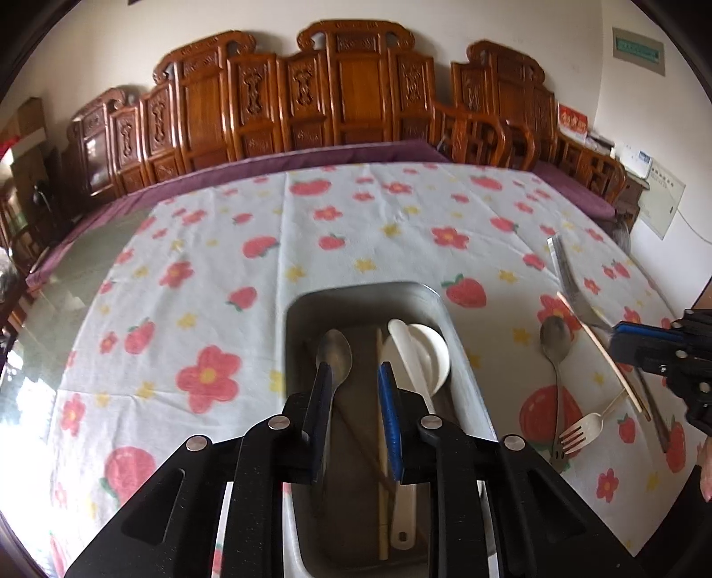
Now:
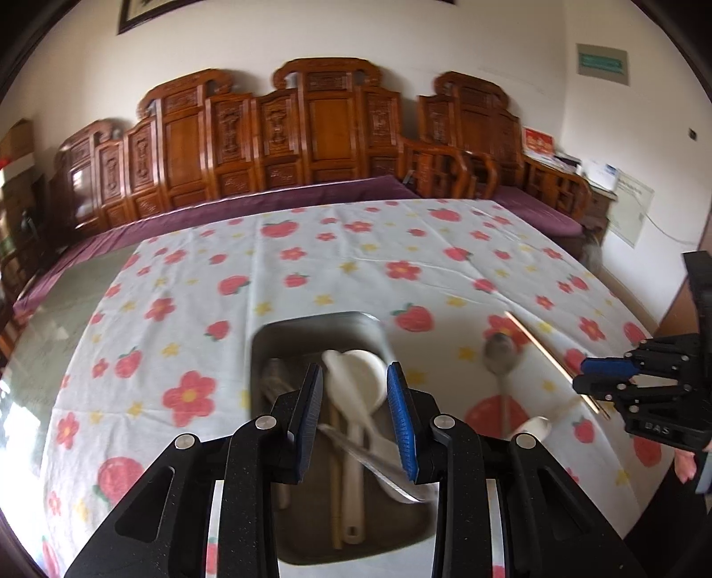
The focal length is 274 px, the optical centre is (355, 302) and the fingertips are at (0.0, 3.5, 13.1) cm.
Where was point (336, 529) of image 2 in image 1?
[383, 538]
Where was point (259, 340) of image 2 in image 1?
[294, 312]
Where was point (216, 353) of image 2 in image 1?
[241, 325]
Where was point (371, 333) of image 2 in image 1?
[428, 306]
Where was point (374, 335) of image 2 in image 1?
[431, 308]
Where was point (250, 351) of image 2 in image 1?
[283, 324]
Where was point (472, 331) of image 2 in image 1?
[526, 310]
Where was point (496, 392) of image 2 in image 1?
[552, 382]
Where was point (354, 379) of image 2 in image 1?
[416, 355]
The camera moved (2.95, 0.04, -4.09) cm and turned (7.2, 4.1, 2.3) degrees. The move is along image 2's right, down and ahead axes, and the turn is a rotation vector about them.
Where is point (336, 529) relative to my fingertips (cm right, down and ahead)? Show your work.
Same point in image 1: (383, 538)
Lens distortion: too large to triangulate
Depth: about 15.4 cm
Right of the camera: about -1.5 cm
Down from the camera: about 17.1 cm
Offset = (right, down, depth) - fingertips = (-1.5, 17.1, 15.4) - (0.0, 3.5, 13.1) = (-1.5, 13.6, 2.3) cm
If I closed now, would that point be between the fingertips? no
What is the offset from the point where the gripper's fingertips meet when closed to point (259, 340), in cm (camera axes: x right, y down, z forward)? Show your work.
Same point in image 1: (294, 312)
Lens distortion: too large to triangulate
Depth: about 24.3 cm
Right of the camera: about -9.0 cm
Down from the camera: about 3.6 cm
Offset = (right, down, depth) - fingertips = (-9.0, 3.6, 24.3) - (0.0, 3.5, 13.1) = (-9.0, 0.1, 11.2) cm
If I closed now, would that point be between the fingertips? no
